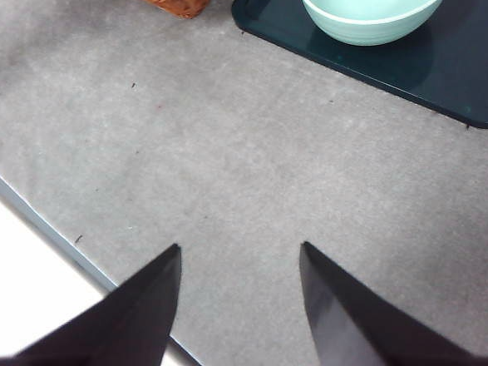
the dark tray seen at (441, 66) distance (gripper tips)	264 millimetres
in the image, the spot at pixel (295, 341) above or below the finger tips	Below
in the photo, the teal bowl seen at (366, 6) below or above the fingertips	Above
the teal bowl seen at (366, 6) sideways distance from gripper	Right by 115 millimetres
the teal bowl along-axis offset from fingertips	264 millimetres
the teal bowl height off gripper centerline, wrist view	Up by 83 millimetres
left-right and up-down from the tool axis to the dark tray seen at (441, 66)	Right by 162 millimetres, up by 36 millimetres
